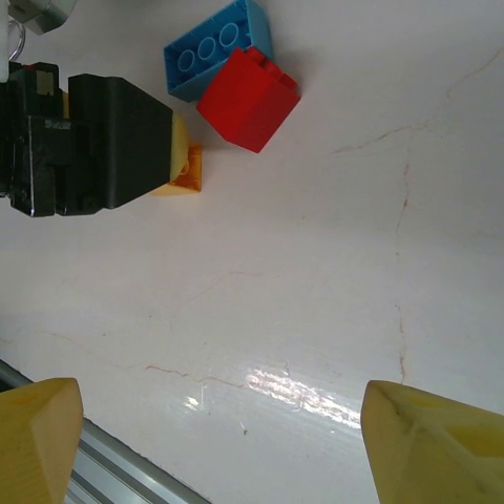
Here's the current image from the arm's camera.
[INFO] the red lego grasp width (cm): 4.3
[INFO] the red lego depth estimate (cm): 20.6
